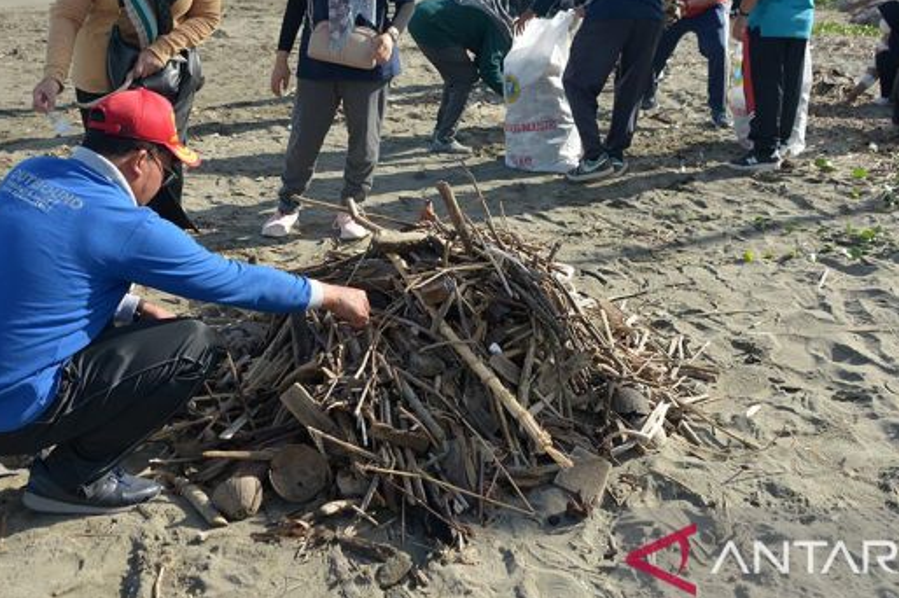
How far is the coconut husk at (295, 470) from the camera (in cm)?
303.9
